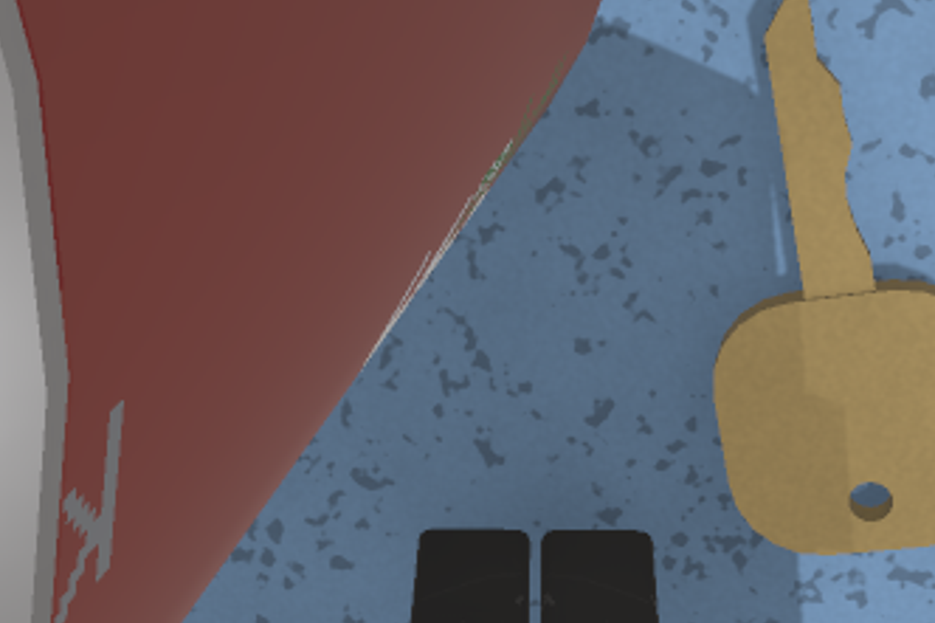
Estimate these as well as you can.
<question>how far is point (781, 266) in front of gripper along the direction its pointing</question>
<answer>10 mm</answer>
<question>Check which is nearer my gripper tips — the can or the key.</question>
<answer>the key</answer>
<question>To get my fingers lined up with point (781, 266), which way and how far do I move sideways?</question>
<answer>22 mm right</answer>
